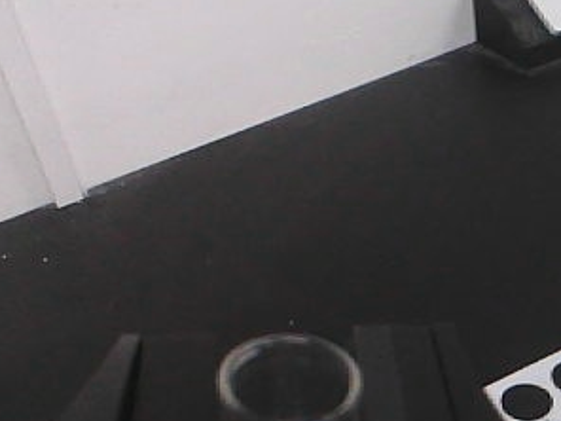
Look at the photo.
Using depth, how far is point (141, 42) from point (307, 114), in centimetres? 17.5
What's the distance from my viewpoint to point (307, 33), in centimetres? 86.1
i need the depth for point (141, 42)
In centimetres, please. 80.3
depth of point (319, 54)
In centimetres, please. 87.6
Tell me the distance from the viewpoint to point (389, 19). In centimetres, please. 88.8
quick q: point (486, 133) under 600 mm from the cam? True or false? False
